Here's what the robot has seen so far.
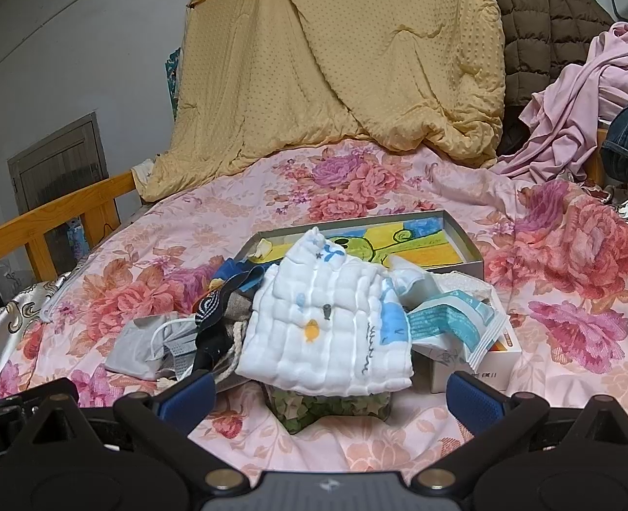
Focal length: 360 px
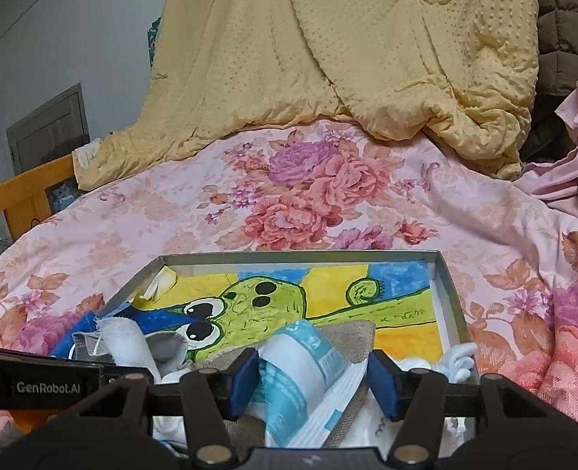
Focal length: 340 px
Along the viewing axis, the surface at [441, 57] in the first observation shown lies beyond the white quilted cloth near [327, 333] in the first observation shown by 71.5 centimetres.
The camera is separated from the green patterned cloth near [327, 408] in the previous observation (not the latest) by 26.6 centimetres.
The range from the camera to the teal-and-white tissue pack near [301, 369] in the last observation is 12.3 centimetres.
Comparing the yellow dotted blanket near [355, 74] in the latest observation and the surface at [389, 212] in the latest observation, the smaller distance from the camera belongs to the surface at [389, 212] in the latest observation.
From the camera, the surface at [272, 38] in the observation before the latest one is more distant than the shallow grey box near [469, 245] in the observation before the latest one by 62.3 centimetres.
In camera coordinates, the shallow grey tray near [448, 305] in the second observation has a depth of 27.5 centimetres.
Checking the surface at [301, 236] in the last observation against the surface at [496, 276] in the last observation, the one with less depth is the surface at [496, 276] in the last observation.
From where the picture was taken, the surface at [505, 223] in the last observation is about 33.5 centimetres away.
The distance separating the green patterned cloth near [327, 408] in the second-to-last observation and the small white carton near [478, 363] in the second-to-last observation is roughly 12.1 centimetres.
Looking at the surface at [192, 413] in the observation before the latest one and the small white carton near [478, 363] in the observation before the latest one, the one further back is the small white carton near [478, 363] in the observation before the latest one.
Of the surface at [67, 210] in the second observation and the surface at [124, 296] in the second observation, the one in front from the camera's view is the surface at [124, 296] in the second observation.
